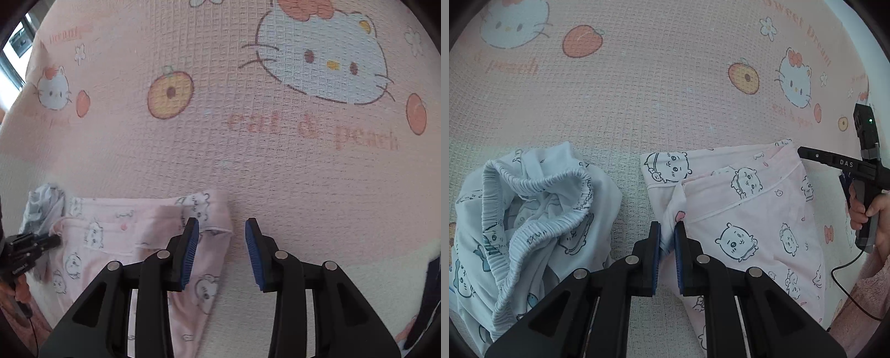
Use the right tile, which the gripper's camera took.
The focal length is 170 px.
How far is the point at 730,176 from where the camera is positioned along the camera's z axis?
0.188 meters

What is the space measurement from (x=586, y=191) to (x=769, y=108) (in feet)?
1.034

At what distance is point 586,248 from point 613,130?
123 mm

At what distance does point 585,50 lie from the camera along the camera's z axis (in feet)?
0.534

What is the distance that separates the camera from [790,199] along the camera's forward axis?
0.667 feet

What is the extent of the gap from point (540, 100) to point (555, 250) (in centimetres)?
18.4

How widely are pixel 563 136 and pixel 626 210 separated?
0.355 ft

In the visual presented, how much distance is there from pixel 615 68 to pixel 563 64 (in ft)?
0.256

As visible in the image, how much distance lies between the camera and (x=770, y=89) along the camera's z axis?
0.807ft

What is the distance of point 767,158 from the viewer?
211mm

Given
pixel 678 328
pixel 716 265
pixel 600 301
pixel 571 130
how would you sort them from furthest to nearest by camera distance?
pixel 571 130 → pixel 678 328 → pixel 716 265 → pixel 600 301

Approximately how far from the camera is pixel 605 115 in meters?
0.177

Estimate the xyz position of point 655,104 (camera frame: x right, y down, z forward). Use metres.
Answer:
(-0.012, -0.095, 0.191)

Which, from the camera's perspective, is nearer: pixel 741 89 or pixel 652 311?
pixel 652 311

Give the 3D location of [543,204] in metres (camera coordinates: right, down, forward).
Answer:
(-0.099, 0.017, 0.112)

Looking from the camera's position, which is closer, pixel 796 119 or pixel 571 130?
pixel 571 130

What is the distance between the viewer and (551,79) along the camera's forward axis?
0.158 meters

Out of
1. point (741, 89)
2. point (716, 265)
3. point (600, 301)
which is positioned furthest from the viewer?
point (741, 89)

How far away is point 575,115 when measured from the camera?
169 mm

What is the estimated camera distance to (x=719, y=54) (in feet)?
0.655

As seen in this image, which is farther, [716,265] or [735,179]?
[735,179]

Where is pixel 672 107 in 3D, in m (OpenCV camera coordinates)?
(0.009, -0.094, 0.195)

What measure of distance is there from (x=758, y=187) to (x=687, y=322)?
174 mm
